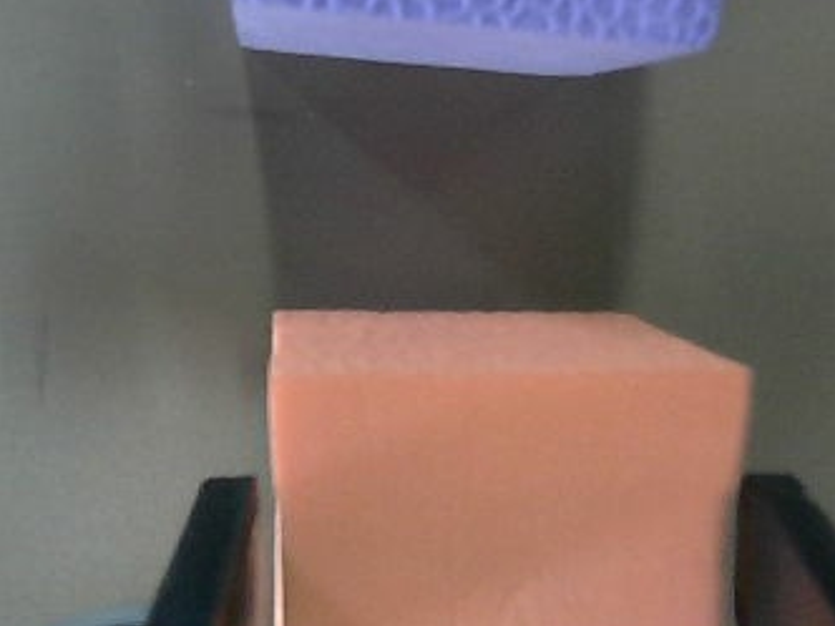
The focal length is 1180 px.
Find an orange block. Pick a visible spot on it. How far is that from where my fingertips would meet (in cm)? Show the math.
Where the fingertips would meet: at (502, 535), depth ≈ 15.9 cm
Orange block: at (506, 481), depth ≈ 14.7 cm
Forward = object depth − fingertip depth = 14.7 − 15.9 = -1.2 cm
Right of the fingertips ≈ 0.0 cm
Down from the fingertips ≈ -1.0 cm
Straight-line distance = √(forward² + right² + down²) = √((-1.2)² + 0.0² + (-1.0)²) = 1.6 cm
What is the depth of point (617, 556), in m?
0.150
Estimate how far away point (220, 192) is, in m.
0.197
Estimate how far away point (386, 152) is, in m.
0.200
